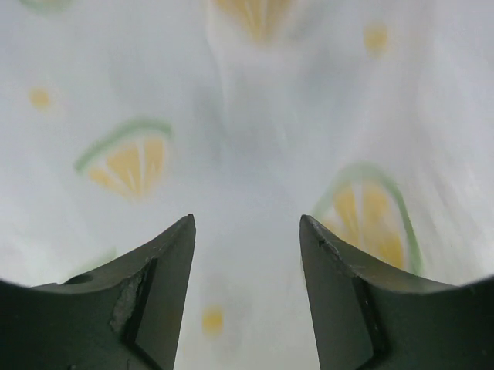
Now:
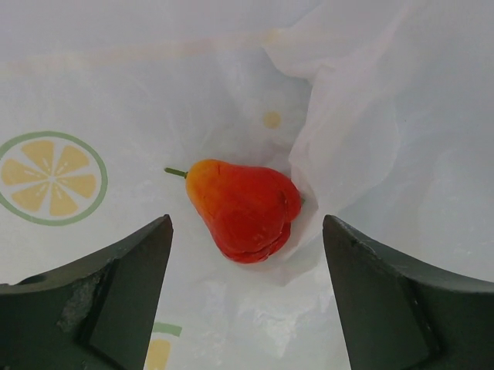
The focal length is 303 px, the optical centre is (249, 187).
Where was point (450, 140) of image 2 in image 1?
out of view
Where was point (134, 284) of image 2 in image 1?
on the gripper
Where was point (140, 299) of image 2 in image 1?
on the gripper
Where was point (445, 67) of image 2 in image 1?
out of view
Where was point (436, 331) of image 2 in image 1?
on the gripper
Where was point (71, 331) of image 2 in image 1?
on the gripper
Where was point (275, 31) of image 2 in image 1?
out of view
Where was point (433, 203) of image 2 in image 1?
out of view
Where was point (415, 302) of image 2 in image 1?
on the gripper
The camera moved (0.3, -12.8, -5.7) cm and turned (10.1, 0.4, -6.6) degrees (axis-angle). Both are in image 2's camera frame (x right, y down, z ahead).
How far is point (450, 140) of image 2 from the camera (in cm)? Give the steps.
Match in image 1: out of view, so can't triangulate
Depth ≈ 17.7 cm
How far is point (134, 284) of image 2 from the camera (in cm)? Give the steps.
Match in image 1: it moves with the camera, so can't triangulate
Depth ≈ 10.2 cm
